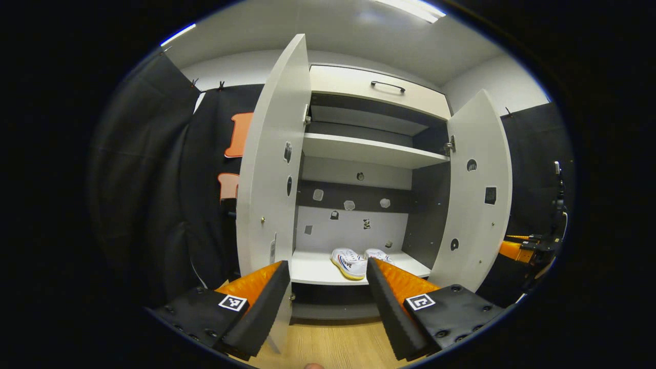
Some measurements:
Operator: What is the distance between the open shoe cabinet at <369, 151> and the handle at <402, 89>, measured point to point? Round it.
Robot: 30 cm.
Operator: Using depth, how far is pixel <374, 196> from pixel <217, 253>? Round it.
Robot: 100 cm.
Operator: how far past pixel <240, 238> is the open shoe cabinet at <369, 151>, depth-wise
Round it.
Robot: 40 cm.
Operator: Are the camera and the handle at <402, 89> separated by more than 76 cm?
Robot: Nope.
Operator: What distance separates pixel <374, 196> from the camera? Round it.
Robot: 73 cm.
